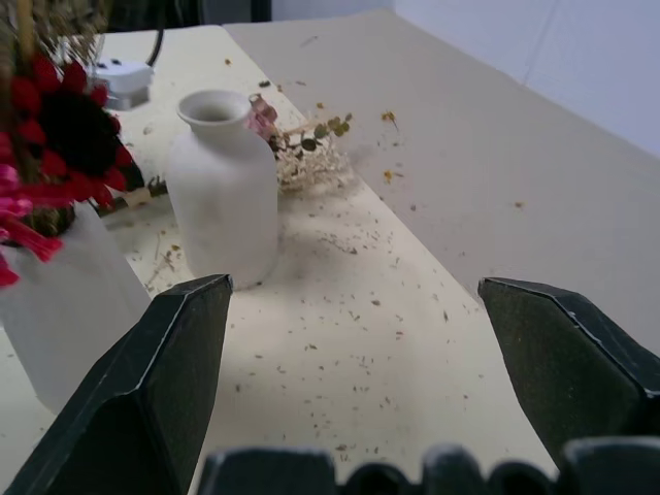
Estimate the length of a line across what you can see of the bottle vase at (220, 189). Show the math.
True span: about 7.3 cm
Opposite edges: (168, 191), (278, 188)
Apparent span = sqrt((278 - 168)^2 + (191 - 188)^2) = 110 px
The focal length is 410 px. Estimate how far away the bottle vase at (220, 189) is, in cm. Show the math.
Distance = focal length * true span / apparent span = 410 * 7.3 / 110 = 27.2 cm
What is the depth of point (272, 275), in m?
0.341
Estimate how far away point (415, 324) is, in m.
0.322
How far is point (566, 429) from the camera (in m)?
0.071
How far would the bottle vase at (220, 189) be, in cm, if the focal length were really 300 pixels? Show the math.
Distance = focal length * true span / apparent span = 300 * 7.3 / 110 = 19.9 cm
